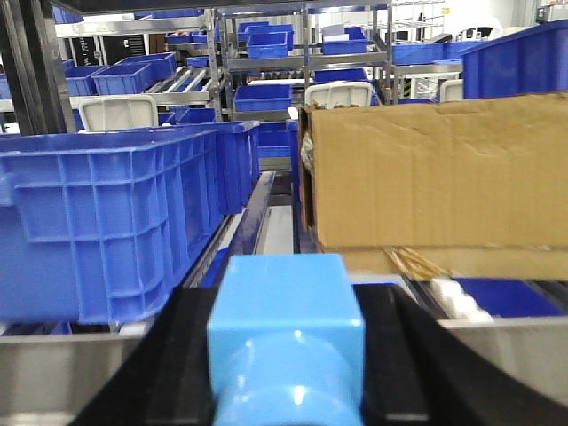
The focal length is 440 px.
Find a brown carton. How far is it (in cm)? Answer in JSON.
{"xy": [435, 173], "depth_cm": 45.7}
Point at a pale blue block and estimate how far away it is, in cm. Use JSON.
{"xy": [287, 337], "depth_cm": 8.4}
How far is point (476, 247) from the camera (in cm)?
46.5
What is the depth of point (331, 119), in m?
0.46
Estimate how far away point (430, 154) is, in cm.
45.5
